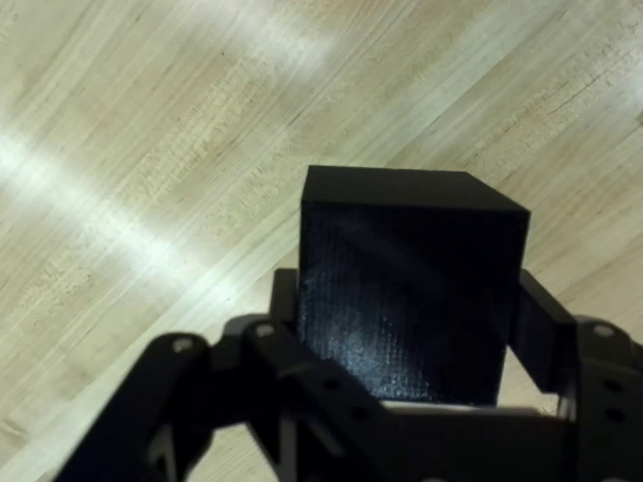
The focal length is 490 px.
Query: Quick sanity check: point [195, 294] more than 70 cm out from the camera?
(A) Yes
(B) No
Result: B
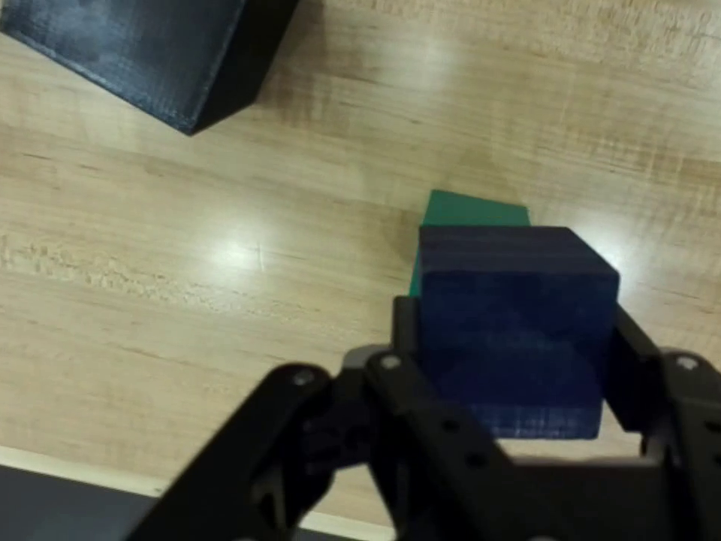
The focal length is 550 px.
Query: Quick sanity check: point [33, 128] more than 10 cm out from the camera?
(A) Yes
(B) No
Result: A
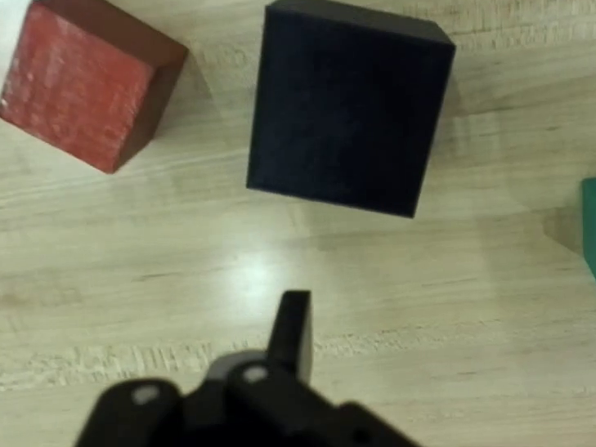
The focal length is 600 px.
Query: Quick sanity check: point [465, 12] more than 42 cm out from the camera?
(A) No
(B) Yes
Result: A
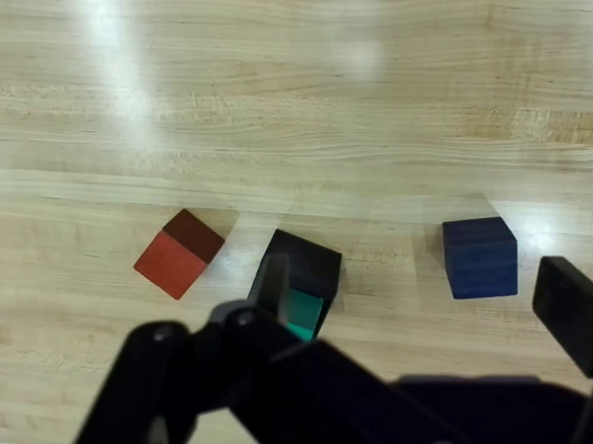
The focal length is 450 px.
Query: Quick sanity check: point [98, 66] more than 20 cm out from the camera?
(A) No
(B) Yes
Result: B
